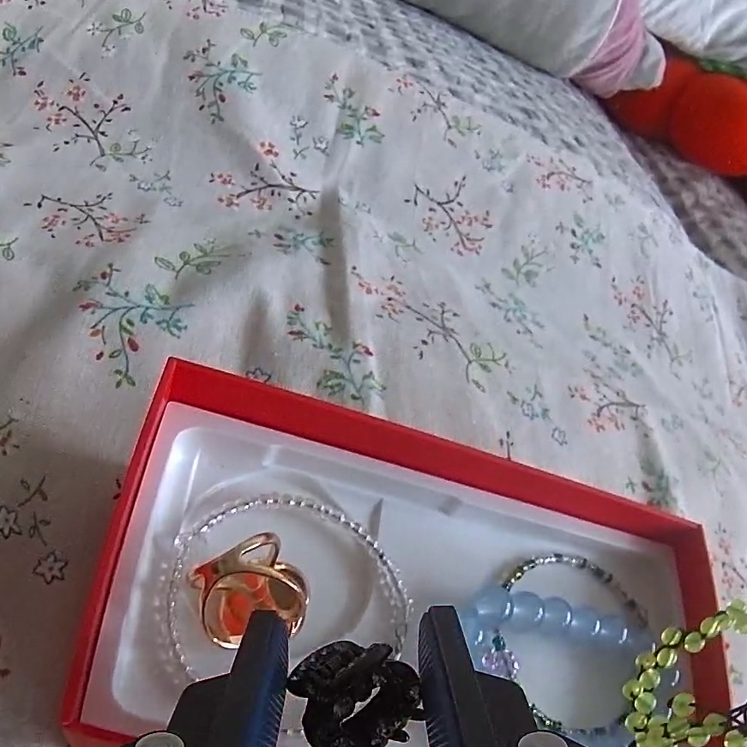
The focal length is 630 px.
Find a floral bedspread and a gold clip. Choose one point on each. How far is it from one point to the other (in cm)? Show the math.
Floral bedspread: at (33, 246), depth ≈ 22.4 cm
Gold clip: at (244, 590), depth ≈ 14.1 cm
Gap in the image plane ≈ 15.9 cm
Depth gap = 22.4 − 14.1 = 8.3 cm
Distance = √(gap in the image plane² + depth gap²) = √(15.9² + 8.3²) = 17.9 cm
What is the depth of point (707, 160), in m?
0.64
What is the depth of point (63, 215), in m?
0.24
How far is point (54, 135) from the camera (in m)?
0.28
